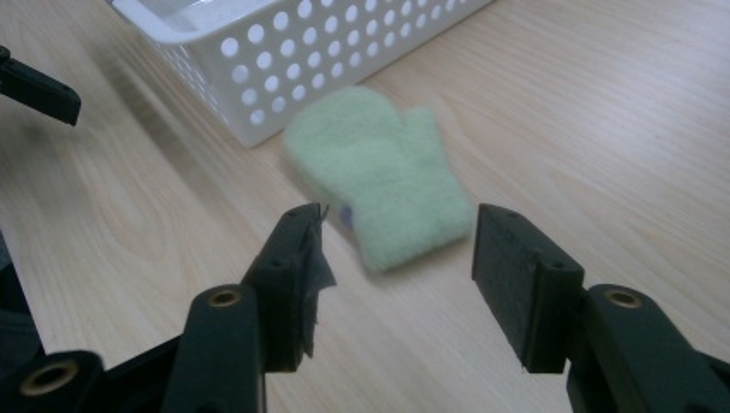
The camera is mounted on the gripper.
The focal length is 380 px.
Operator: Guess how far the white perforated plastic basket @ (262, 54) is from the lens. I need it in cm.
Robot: 19.5 cm.
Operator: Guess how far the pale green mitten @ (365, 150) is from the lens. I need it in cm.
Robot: 20.8 cm.
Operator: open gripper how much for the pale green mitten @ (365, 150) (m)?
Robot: 0.073 m.
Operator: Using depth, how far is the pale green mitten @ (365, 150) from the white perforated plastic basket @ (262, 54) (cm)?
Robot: 7.4 cm.
